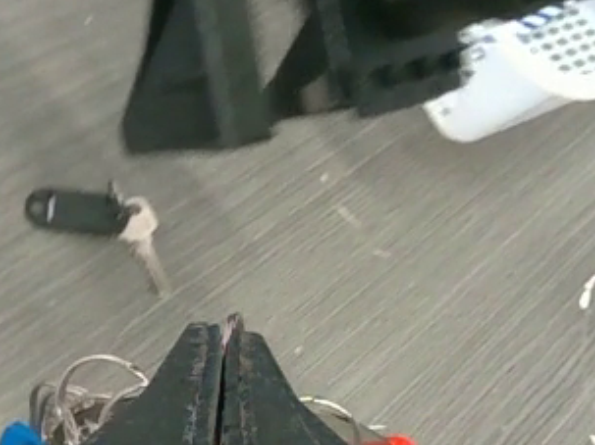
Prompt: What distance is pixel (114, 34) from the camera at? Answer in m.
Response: Approximately 0.457 meters

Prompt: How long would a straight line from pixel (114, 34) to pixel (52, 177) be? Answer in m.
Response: Approximately 0.101 meters

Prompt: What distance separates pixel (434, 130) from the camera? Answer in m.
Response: Approximately 0.511 meters

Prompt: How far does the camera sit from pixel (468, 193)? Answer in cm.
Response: Approximately 49.6 centimeters

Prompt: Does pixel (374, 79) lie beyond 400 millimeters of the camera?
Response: No

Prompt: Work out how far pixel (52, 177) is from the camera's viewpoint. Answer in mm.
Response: Approximately 398 millimeters

